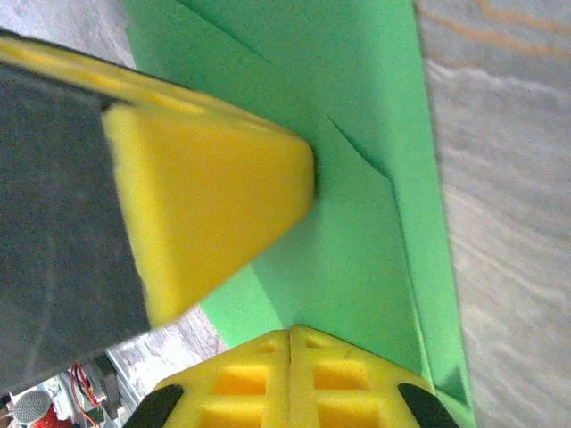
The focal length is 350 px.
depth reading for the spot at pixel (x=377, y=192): 0.064 m
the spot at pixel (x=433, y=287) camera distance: 0.062 m
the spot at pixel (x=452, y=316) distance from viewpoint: 0.061 m
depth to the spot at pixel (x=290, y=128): 0.075 m
